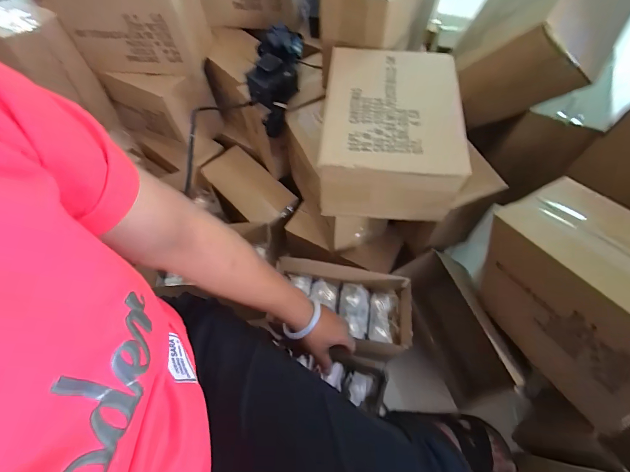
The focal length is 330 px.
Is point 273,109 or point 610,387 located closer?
point 610,387

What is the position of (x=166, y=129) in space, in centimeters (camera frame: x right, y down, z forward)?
(-35.4, -25.2, 78.0)

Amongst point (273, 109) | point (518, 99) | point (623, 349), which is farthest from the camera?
point (273, 109)

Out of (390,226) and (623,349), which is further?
(390,226)

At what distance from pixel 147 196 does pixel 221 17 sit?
2.073ft

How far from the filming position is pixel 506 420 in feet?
2.310

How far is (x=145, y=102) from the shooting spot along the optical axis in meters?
0.700

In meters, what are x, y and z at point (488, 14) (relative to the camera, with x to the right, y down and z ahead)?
(0.305, -0.390, 0.577)

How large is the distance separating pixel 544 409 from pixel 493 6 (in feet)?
2.552

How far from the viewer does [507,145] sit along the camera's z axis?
1.992ft

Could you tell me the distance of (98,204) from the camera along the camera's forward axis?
0.208m

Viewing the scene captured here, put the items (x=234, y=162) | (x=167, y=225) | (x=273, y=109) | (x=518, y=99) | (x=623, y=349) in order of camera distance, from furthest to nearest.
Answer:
(x=234, y=162) → (x=273, y=109) → (x=518, y=99) → (x=623, y=349) → (x=167, y=225)

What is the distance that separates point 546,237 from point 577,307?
0.280 feet

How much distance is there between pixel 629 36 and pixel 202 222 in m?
2.546

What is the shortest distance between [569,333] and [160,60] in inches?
31.99

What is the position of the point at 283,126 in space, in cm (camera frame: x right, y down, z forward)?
(-5.7, -20.0, 59.8)

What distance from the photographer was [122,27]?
1.968 feet

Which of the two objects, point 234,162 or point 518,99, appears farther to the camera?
point 234,162

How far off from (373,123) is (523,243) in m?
0.245

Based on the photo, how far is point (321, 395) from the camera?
32.4 centimetres

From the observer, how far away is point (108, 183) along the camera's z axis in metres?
0.221

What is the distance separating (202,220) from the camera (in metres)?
0.342

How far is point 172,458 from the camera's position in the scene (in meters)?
0.270
